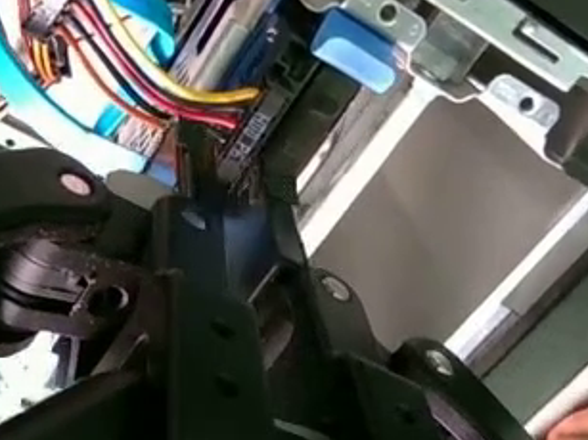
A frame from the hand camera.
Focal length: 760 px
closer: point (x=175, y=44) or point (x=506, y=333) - point (x=506, y=333)
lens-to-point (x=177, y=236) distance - 11.2 cm
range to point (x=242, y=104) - 15.8 cm
